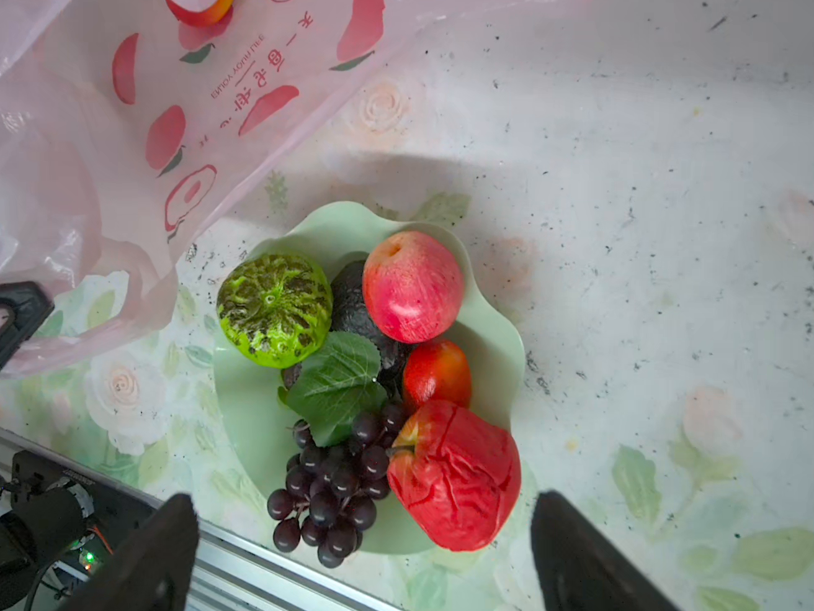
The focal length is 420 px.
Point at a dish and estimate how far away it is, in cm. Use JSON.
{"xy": [496, 335], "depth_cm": 26.9}
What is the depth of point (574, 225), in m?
0.295
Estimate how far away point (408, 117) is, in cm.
32.7
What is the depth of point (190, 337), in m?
0.407
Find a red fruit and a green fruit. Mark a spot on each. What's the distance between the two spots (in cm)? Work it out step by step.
Red fruit: at (457, 477), depth ≈ 21.7 cm
Green fruit: at (274, 309), depth ≈ 25.8 cm
Offset in the image plane ≈ 13.0 cm
Depth offset = 25.8 - 21.7 = 4.1 cm
Straight-line distance = √(offset in the image plane² + depth offset²) = √(13.0² + 4.1²) = 13.6 cm
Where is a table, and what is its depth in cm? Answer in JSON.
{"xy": [684, 207], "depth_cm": 27.4}
